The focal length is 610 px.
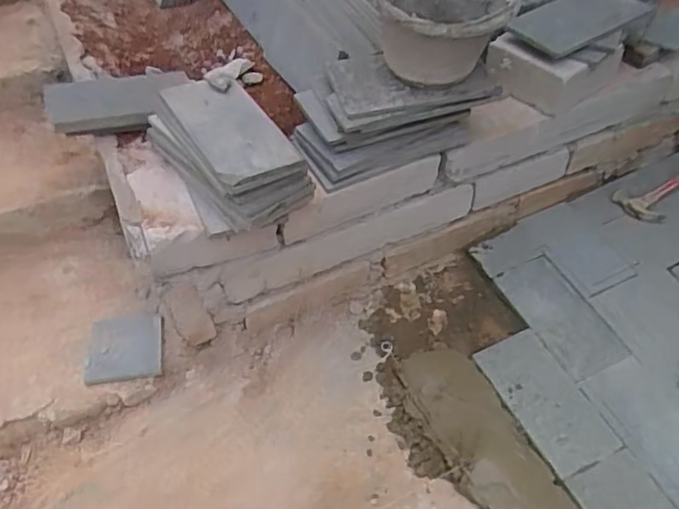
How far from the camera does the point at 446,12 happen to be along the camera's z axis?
45.74 inches

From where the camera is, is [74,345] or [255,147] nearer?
[255,147]

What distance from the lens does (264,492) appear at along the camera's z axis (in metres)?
1.23

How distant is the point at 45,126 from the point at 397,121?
1094 mm

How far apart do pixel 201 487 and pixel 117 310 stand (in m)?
0.46

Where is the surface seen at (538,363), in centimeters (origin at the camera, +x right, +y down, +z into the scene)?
(42.0, 23.0, 129.5)

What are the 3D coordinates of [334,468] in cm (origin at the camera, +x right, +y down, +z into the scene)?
(-1.1, 44.4, 125.0)

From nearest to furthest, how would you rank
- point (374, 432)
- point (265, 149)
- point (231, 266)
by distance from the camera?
point (265, 149)
point (231, 266)
point (374, 432)

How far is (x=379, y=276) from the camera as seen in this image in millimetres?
1431

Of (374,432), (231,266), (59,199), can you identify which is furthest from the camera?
(59,199)

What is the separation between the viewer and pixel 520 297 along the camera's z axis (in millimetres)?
1400

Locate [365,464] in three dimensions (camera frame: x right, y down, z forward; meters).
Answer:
(0.052, 0.435, 1.248)

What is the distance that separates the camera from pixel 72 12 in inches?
63.61

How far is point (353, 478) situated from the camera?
123.3cm

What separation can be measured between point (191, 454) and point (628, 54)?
1267 mm

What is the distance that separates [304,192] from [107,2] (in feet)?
3.40

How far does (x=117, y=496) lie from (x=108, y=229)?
68.9 cm

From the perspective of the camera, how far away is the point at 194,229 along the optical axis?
3.530 ft

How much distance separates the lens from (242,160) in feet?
3.34

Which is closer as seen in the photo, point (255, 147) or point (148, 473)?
point (255, 147)

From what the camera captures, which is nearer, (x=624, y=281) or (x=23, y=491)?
(x=23, y=491)

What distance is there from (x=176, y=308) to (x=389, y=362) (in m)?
0.48

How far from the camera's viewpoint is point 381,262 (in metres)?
1.40
